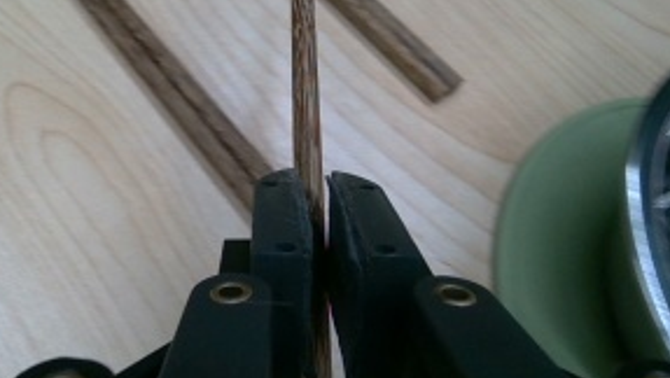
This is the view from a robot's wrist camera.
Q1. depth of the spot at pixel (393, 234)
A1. Estimated at 8.4 cm.

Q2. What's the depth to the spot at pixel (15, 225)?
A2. Its depth is about 13.7 cm.

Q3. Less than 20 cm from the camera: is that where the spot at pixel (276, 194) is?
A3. Yes.

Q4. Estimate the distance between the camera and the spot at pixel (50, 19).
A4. Approximately 16.7 cm.

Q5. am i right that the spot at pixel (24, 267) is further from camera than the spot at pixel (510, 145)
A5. No.

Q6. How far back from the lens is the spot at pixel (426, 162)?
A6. 17.7 cm.

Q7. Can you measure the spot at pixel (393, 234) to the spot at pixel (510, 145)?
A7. Roughly 11.8 cm in a straight line.

